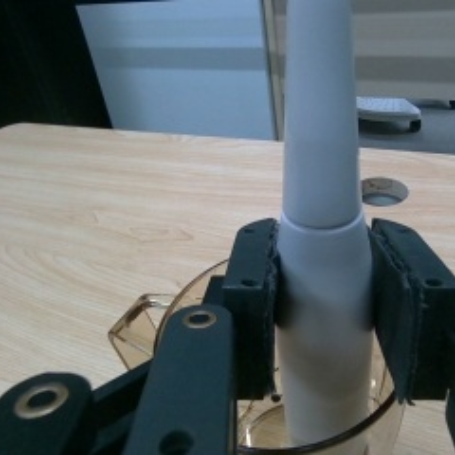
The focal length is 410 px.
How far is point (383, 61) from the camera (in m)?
1.244
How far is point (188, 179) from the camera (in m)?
0.418
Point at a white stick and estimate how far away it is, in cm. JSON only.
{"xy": [323, 241], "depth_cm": 8.4}
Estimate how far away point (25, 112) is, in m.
1.371
